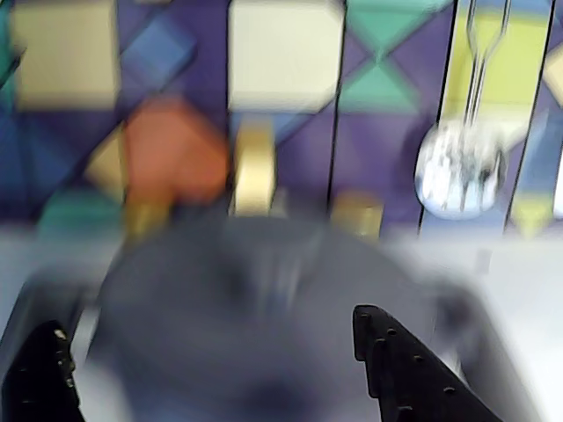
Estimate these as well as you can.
1. Where in the image can you see a hanging silver utensil?
(458, 167)
